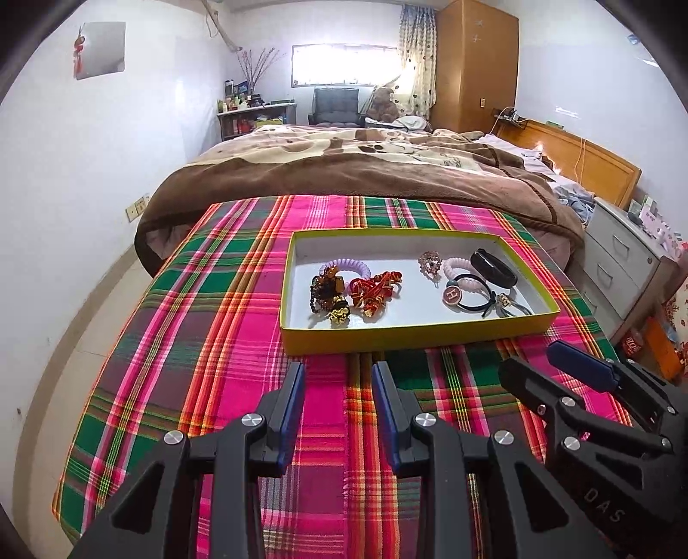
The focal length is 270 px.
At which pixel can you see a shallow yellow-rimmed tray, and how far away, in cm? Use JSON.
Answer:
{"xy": [413, 334], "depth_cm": 20.0}

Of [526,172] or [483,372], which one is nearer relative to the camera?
[483,372]

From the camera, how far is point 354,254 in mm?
313

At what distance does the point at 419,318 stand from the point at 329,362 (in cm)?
9.5

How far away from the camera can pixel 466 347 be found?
219mm

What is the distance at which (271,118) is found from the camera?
215.3 centimetres

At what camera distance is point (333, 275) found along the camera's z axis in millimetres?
245

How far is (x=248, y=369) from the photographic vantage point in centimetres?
19.9

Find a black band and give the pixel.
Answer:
(495, 269)

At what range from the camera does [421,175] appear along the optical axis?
78.7 centimetres

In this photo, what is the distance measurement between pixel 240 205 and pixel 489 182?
0.849m

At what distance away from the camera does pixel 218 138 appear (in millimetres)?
2048

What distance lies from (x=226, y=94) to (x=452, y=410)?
315.1 cm

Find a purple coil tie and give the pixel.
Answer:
(349, 265)

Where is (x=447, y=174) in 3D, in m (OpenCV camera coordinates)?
(0.383, -0.453, 0.817)

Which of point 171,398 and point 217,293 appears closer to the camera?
point 171,398

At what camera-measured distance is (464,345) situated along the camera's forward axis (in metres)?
0.220

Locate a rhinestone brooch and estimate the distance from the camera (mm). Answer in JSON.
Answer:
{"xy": [431, 267], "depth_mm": 296}

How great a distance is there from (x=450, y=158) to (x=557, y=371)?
3.707 ft

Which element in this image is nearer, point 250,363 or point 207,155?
point 250,363

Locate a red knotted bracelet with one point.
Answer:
(373, 290)

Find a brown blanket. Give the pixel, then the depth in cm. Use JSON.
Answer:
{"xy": [344, 172], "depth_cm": 75.4}

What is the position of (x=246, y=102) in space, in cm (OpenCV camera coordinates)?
(-96.6, -202.3, 201.3)
